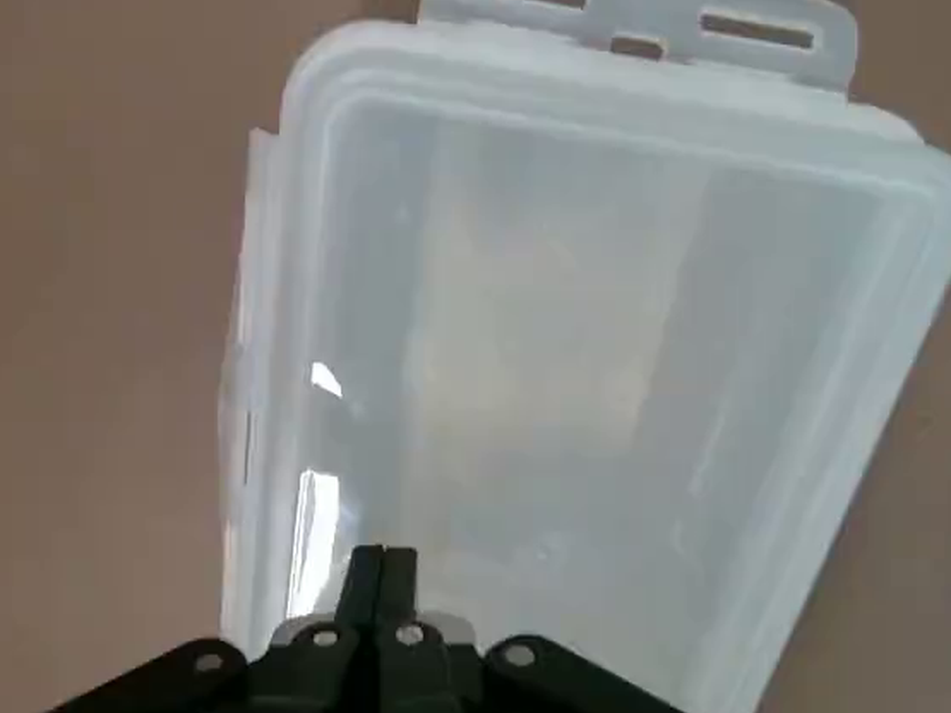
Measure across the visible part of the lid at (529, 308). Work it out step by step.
Actual span ≈ 18.0 cm
Opposite edges: (240, 258), (907, 374)
Apparent span = √((907 - 240)² + (374 - 258)²) = 677 px
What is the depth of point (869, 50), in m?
0.24
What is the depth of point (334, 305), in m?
0.24
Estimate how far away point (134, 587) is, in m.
0.34
